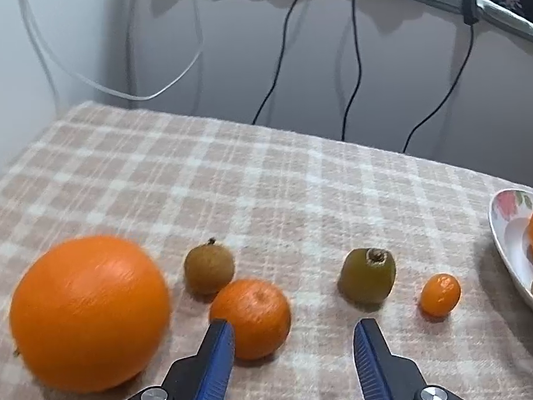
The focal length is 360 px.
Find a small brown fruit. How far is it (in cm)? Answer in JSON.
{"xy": [208, 265], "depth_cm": 18.0}
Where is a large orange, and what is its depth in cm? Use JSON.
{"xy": [89, 310], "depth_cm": 11.4}
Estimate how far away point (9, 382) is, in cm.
12.1
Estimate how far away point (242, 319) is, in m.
0.153
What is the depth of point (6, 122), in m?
0.220
